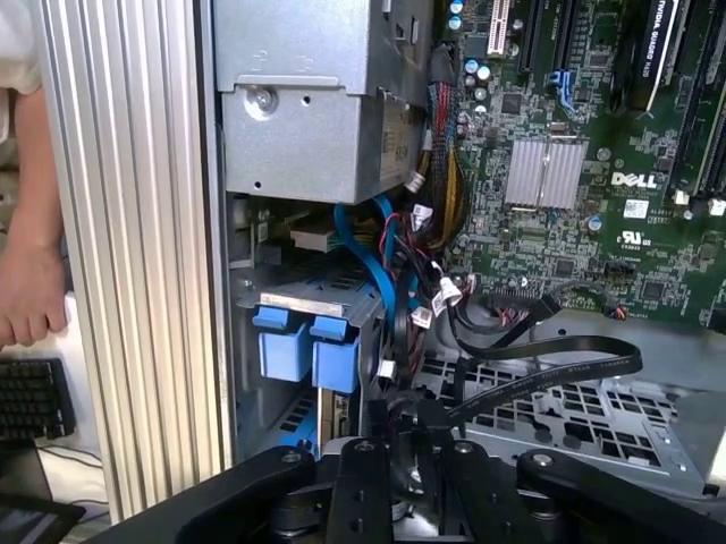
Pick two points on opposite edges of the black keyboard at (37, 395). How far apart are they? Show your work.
True span ≈ 12.5 cm
Opposite edges: (37, 359), (37, 438)
Apparent span = 438 - 359 = 79 px
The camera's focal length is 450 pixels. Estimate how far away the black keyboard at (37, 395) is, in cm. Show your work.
Depth = focal length · true span / apparent span = 450 · 12.5 / 79 = 71.2 cm
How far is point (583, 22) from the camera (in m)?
0.266
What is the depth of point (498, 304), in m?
0.327
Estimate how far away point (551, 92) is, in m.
0.281
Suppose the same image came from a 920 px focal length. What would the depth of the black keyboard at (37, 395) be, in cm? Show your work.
Depth = focal length · true span / apparent span = 920 · 12.5 / 79 = 145.6 cm
